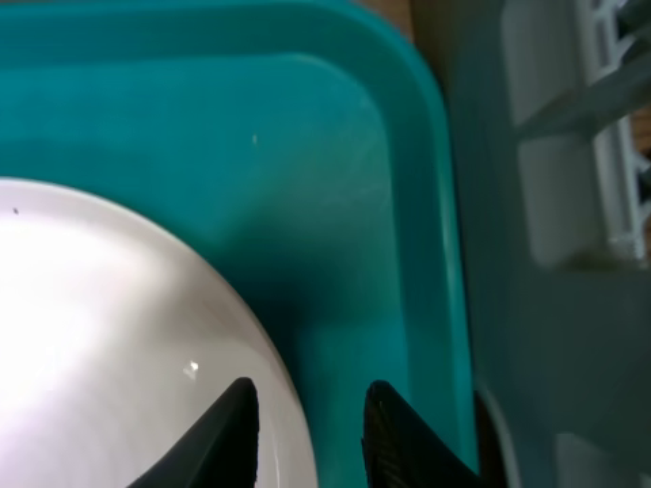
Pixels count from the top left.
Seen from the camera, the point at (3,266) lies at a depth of 14 centimetres.
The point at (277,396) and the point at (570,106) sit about 11 centimetres from each other.
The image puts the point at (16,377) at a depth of 14 centimetres.
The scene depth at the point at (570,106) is 9 centimetres.
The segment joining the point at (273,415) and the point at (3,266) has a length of 10 centimetres.
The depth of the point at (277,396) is 13 centimetres.
